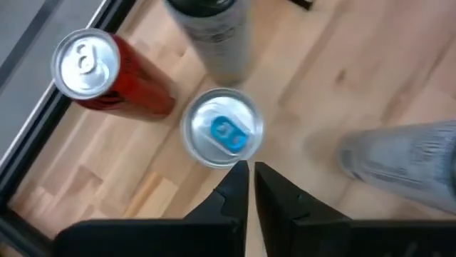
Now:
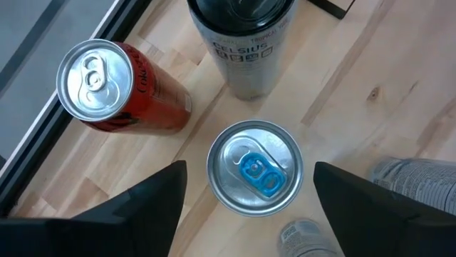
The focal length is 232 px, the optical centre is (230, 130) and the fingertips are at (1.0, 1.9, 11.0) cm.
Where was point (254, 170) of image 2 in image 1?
[223, 130]
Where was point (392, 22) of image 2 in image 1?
[355, 12]
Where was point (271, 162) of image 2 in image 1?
[237, 123]
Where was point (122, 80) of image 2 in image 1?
[110, 63]
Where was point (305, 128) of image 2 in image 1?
[281, 109]
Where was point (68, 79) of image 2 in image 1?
[62, 64]
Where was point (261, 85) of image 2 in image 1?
[233, 67]
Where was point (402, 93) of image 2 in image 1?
[366, 75]
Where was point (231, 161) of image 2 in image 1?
[203, 124]
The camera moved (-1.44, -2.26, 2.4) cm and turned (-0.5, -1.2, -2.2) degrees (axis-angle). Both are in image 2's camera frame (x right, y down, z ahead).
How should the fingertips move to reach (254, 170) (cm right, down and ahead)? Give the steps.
In image 1: (223, 130)
Lens distortion: small
Without the rotation = (223, 130) rotated by (0.5, 1.2, 2.2) degrees = (228, 128)
Disparity in y = 128 - 170 = -42 px
Pixels from centre = 128 - 130 = -2 px
Depth = (focal length · move down - pixels from centre · move ahead) / disparity = (232 · (-2.26) - (-2) · 2.4) / (-42) = (-524.32 - (-4.8)) / (-42) = -519.52 / (-42) = 12.4 cm
Right of the camera = (x - centre x) · depth / focal length = (254 - 230) · 12.4 / 232 = 1.3 cm
Down from the camera = (y - centre y) · depth / focal length = (170 - 130) · 12.4 / 232 = 2.1 cm
From the fingertips = (right, down, depth) - fingertips = (1.3, 2.1, 12.4) - (1.0, 1.9, 11.0) = (0.3, 0.2, 1.4) cm
If I closed now, would that point be between the fingertips? maybe
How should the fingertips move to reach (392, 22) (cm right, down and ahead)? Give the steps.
In image 1: (355, 12)
Lens distortion: small
Without the rotation = (355, 12) rotated by (0.5, 1.2, 2.2) degrees = (366, 13)
Disparity in x = 366 - 392 = -26 px
Pixels from centre = 366 - 230 = 136 px
Depth = (focal length · move right - pixels from centre · move ahead) / disparity = (232 · (-1.44) - 136 · 2.4) / (-26) = (-334.08 - 326.4) / (-26) = -660.48 / (-26) = 25.4 cm
Right of the camera ≈ 18.1 cm
Down from the camera ≈ -12.0 cm
From the fingertips = (right, down, depth) - fingertips = (18.1, -12.0, 25.4) - (1.0, 1.9, 11.0) = (17.1, -13.9, 14.4) cm
If I closed now, would that point be between the fingertips? no
